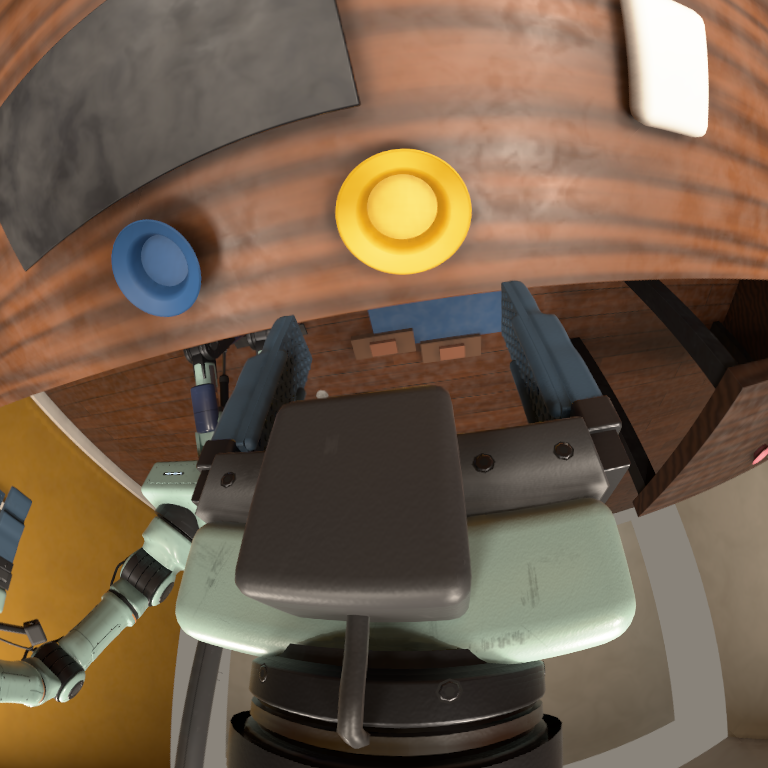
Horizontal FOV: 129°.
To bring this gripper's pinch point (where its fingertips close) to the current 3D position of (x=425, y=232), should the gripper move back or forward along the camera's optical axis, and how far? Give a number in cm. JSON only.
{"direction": "forward", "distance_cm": 10.0}

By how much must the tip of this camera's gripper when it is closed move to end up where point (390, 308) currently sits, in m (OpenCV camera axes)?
(0.016, -0.244, 1.057)

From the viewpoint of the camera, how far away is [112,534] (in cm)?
192.0

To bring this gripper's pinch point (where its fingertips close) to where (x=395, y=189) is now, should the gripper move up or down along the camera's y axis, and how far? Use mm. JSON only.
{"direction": "up", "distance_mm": 119}

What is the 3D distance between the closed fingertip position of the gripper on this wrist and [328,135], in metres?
0.17

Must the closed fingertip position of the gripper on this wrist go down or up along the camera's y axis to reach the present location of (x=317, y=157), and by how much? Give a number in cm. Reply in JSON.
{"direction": "up", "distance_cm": 14.1}

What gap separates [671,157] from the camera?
18.4 centimetres

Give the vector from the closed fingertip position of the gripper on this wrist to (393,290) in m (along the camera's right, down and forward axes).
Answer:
(0.001, -0.056, 0.146)

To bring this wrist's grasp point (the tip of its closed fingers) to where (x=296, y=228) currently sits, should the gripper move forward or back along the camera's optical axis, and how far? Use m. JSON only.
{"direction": "forward", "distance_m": 0.100}

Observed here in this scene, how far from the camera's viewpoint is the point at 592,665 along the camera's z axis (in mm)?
2289

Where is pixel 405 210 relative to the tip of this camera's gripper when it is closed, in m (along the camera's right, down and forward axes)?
(0.010, -0.107, 0.088)

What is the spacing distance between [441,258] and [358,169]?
9.4 cm

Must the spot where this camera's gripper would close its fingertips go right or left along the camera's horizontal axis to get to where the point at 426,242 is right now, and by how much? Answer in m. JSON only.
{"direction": "right", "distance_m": 0.026}

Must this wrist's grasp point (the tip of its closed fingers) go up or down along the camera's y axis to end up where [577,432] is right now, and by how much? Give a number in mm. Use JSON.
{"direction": "down", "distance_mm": 40}

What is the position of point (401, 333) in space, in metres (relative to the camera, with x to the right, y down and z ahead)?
(0.065, -0.189, 1.266)

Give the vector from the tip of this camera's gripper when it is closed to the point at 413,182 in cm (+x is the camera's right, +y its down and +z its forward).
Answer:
(1.5, -12.4, 7.1)

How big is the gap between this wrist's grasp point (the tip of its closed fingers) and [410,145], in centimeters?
15.8

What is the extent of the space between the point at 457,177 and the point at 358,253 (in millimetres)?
94

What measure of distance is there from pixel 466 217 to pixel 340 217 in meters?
0.09

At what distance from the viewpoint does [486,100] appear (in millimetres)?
181
